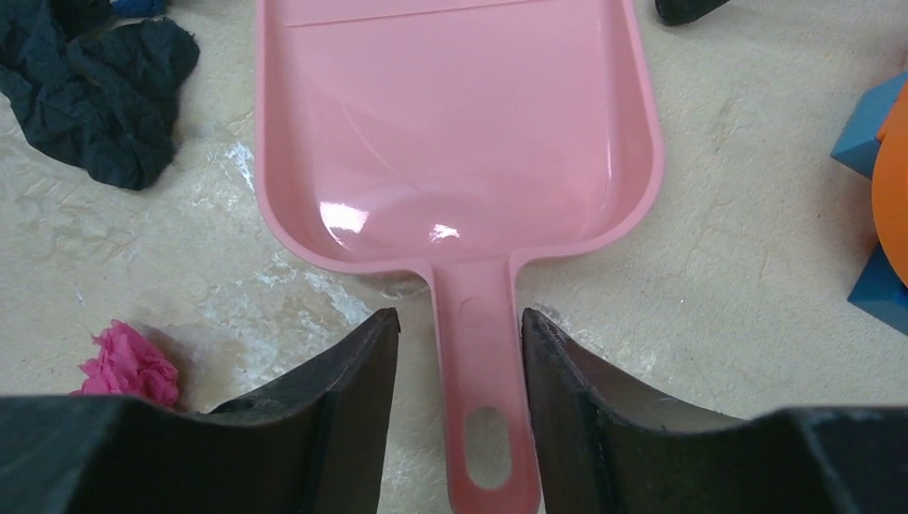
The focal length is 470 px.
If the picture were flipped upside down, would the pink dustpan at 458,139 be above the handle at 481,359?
no
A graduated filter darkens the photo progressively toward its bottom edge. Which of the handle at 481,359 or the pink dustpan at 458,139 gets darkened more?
the handle
